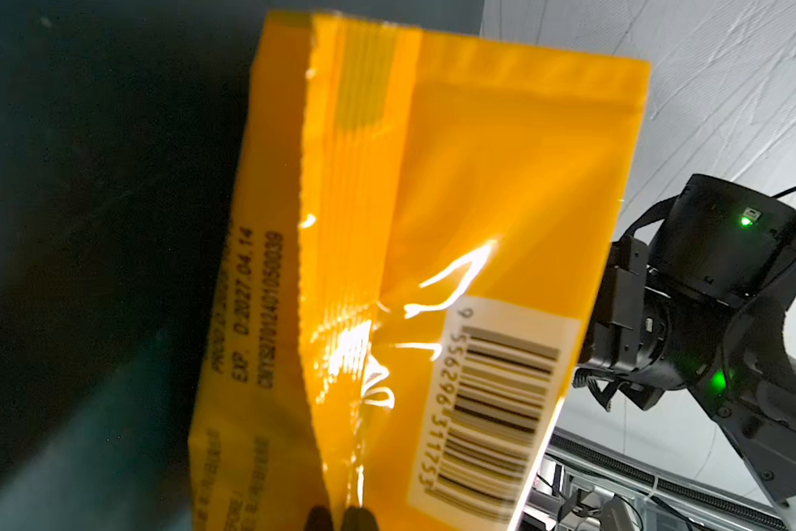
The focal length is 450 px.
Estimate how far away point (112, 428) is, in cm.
9.3
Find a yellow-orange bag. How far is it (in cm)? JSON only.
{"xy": [433, 169], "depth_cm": 7.8}
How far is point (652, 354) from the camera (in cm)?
28.0
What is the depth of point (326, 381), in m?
0.079
